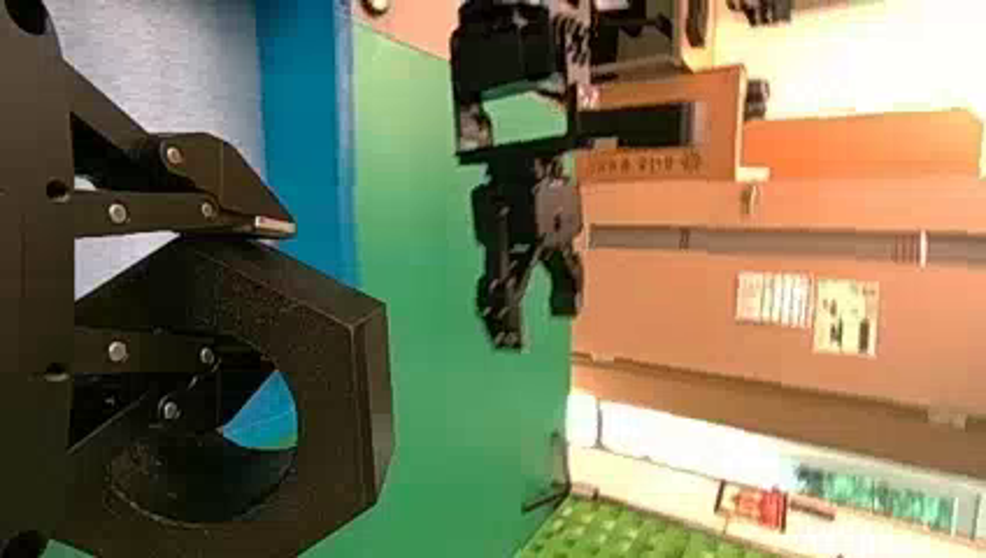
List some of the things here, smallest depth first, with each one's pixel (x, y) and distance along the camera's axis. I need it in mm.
orange cabinet: [894, 205]; 1936 mm
white paper notice: [847, 312]; 2000 mm
white paper notice: [773, 298]; 2137 mm

